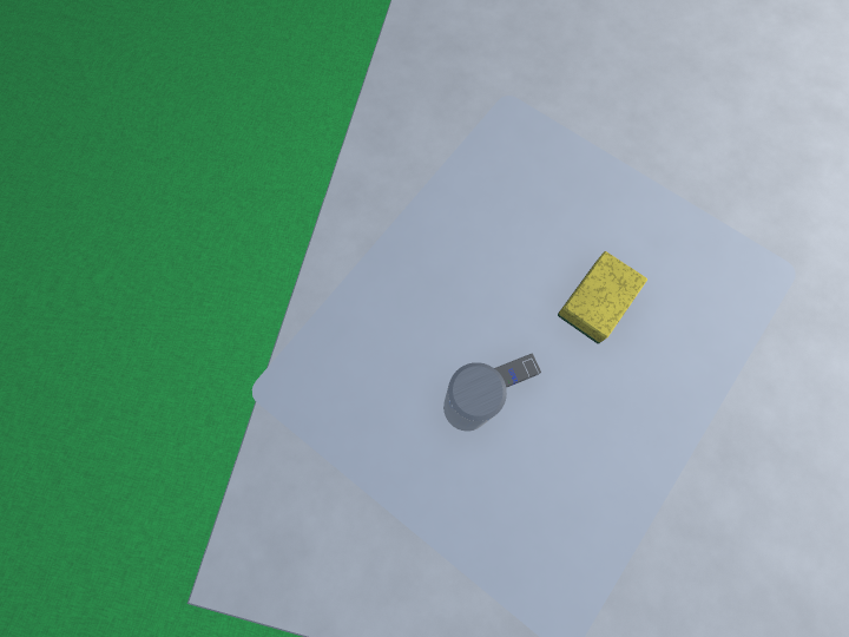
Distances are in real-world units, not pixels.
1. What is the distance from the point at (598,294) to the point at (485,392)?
222 mm
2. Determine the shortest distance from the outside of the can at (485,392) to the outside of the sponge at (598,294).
132 mm
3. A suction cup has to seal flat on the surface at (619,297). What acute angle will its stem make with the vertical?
0°
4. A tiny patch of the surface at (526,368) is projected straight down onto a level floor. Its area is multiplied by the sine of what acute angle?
89°
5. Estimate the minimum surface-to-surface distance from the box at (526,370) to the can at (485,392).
9 mm
